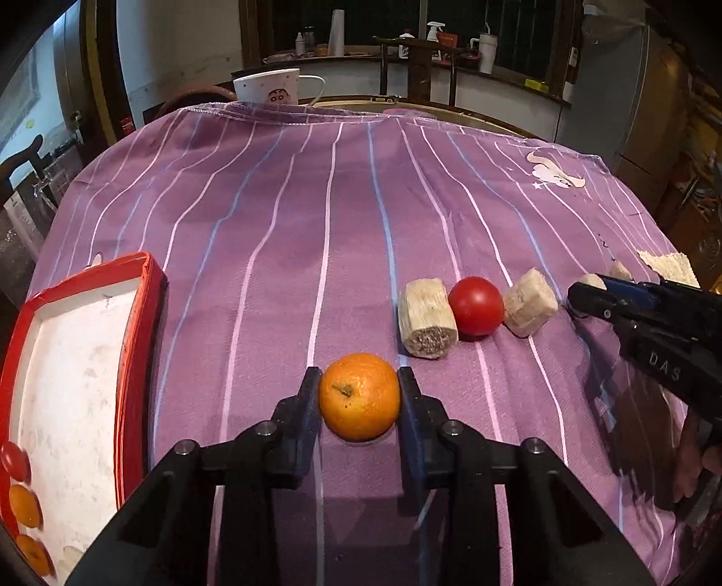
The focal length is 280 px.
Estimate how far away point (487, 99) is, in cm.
110.3
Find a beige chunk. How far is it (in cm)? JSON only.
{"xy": [427, 324], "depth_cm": 12.1}
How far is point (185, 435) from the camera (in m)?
0.105
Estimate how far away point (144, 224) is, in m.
0.194
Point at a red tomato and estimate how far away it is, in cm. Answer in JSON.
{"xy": [474, 299], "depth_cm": 13.2}
